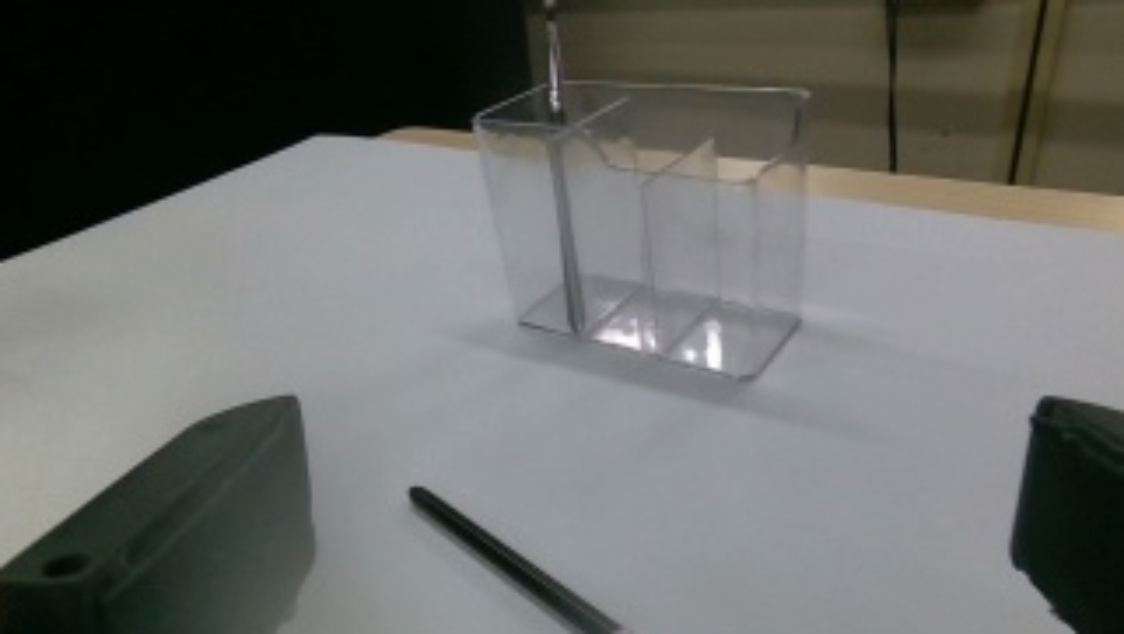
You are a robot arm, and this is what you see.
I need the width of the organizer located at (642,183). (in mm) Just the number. 130
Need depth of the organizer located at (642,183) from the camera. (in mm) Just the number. 283
